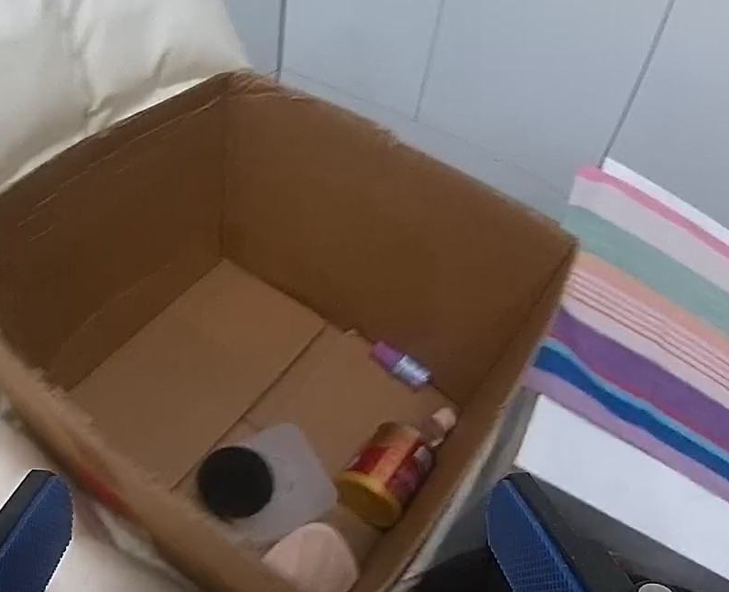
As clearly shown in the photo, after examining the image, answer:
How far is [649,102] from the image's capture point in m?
1.068

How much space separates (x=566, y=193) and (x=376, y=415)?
41.06 inches

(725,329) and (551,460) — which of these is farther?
(725,329)

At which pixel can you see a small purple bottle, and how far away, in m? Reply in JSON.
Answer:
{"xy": [399, 365], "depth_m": 0.506}

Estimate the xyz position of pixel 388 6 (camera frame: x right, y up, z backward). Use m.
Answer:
(0.079, 0.694, -1.232)

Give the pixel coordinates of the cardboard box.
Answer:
(501, 348)

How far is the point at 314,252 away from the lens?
1.617 ft

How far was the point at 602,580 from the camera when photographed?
0.077m

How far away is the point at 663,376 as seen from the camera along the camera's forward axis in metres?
0.527

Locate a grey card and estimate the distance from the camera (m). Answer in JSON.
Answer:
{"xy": [296, 471], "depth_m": 0.405}

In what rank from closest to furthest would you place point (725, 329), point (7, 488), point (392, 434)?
point (7, 488) < point (392, 434) < point (725, 329)

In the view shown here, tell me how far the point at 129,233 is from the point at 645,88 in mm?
1095

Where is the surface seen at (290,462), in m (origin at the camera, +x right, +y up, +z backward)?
(-0.054, -0.125, -0.408)

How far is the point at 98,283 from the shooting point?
41.7cm

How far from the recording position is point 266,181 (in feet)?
1.534

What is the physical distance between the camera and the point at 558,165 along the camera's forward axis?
1.290m

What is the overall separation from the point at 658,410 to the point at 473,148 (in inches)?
39.66

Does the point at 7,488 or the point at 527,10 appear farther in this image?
the point at 527,10

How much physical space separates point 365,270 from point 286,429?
147 mm

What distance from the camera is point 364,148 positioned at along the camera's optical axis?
1.307 feet
